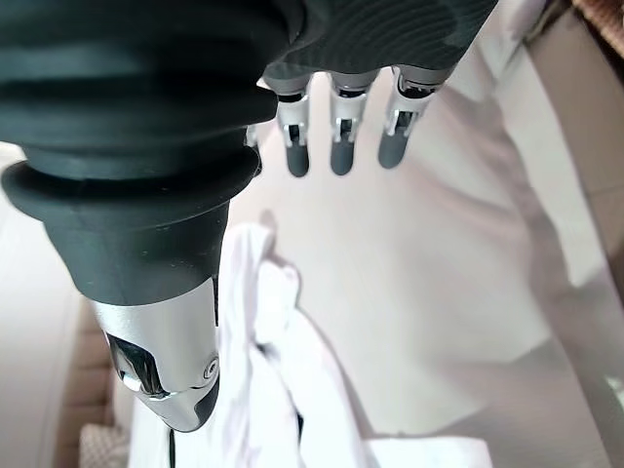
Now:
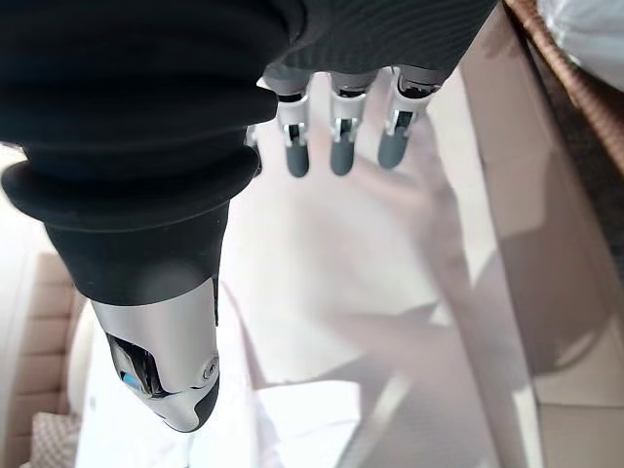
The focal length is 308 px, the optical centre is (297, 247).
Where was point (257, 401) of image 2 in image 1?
[368, 452]
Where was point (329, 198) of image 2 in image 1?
[424, 233]
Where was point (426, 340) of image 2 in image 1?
[542, 387]
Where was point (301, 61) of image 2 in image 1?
on the gripper
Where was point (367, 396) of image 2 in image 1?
[488, 451]
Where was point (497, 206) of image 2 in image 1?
[607, 238]
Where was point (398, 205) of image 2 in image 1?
[495, 238]
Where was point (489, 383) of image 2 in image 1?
[611, 432]
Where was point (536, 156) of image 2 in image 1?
out of view
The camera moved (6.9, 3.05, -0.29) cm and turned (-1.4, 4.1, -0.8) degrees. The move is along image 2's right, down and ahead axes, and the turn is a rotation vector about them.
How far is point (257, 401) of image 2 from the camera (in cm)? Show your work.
Match in image 1: (368, 452)
Lens distortion: small
Corrected for the turn = (368, 452) rotated by (1.4, -4.1, 0.8) degrees = (341, 439)
Disparity in x = 341 - 257 = 84 px
Pixels from centre = 341 - 297 = 44 px
Depth = (focal length * move right - pixels from centre * move ahead) / disparity = (308 * 6.9 - 44 * (-0.29)) / 84 = (2125.2 - (-12.76)) / 84 = 2137.96 / 84 = 25.5 cm
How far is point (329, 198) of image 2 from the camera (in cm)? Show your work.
Match in image 1: (424, 233)
Lens distortion: small
Corrected for the turn = (424, 233) rotated by (1.4, -4.1, 0.8) degrees = (399, 227)
Disparity in x = 399 - 329 = 70 px
Pixels from centre = 399 - 297 = 102 px
Depth = (focal length * move right - pixels from centre * move ahead) / disparity = (308 * 6.9 - 102 * (-0.29)) / 70 = (2125.2 - (-29.58)) / 70 = 2154.78 / 70 = 30.8 cm
